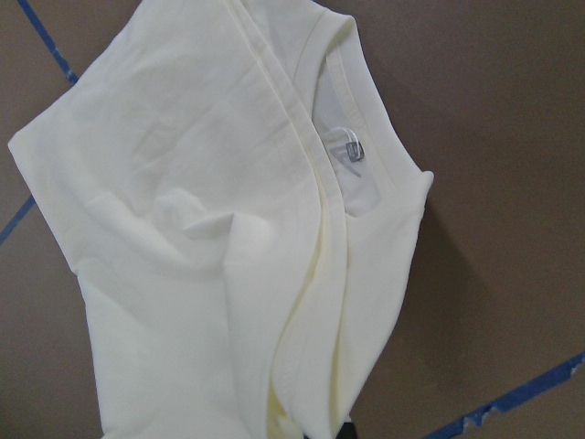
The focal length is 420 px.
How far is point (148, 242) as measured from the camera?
15.23 inches

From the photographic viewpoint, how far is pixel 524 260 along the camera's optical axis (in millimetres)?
275

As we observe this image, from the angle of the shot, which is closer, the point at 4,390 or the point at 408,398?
the point at 408,398

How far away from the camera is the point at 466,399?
0.957ft

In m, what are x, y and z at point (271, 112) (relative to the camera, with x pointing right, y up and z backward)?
(-0.017, 0.083, -0.330)

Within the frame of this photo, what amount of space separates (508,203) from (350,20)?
169 mm

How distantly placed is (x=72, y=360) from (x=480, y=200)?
1.391ft

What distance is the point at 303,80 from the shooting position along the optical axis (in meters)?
0.323

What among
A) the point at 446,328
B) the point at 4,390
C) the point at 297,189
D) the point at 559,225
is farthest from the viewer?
the point at 4,390

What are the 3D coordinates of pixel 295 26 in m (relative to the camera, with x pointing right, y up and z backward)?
(0.002, 0.144, -0.318)

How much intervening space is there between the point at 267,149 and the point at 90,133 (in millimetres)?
196

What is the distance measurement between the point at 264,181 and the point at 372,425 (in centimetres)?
20.4

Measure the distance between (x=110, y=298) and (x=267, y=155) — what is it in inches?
8.61

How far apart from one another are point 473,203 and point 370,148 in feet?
0.262

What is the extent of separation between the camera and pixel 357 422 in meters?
0.324

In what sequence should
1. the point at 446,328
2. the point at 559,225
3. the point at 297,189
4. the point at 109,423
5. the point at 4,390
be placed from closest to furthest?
the point at 559,225 < the point at 446,328 < the point at 297,189 < the point at 109,423 < the point at 4,390

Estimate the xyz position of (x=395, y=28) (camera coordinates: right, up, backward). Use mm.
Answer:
(72, 134, -299)

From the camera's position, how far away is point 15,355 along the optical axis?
0.481 m

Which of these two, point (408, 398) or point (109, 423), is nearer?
point (408, 398)

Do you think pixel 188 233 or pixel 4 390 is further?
pixel 4 390

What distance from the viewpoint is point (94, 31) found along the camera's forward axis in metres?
0.411

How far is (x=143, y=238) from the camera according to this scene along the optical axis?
38.9 centimetres

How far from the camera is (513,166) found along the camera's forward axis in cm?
27.5
